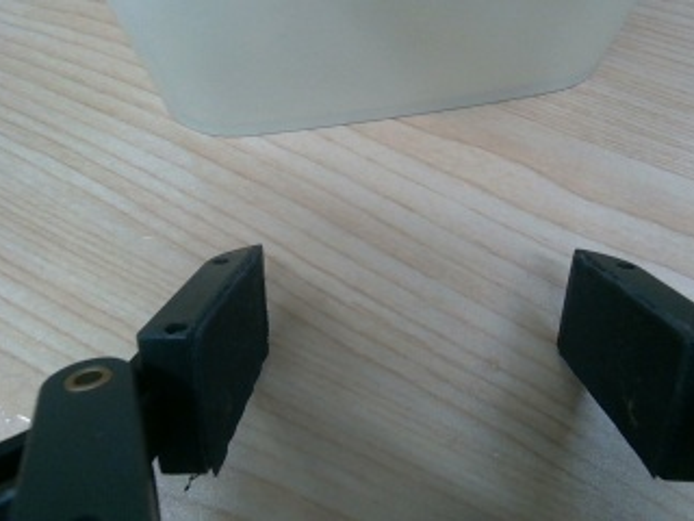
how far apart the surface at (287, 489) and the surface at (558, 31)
The 3D distance between the surface at (287, 489) and the surface at (558, 31) comes to 12.7 centimetres.
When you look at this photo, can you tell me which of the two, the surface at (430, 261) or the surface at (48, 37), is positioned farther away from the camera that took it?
Comparing the surface at (430, 261) with the surface at (48, 37), the object at greater depth is the surface at (48, 37).
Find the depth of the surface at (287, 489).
As far as I can tell, the surface at (287, 489) is 9.3 centimetres from the camera.
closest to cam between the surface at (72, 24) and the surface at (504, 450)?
Of the two, the surface at (72, 24) and the surface at (504, 450), the one nearest the camera is the surface at (504, 450).
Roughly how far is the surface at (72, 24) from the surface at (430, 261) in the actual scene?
The 3D distance between the surface at (72, 24) and the surface at (430, 261) comes to 14.8 centimetres.
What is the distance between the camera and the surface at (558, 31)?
The surface at (558, 31) is at a depth of 12.0 centimetres.
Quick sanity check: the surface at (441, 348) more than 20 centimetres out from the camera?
No.
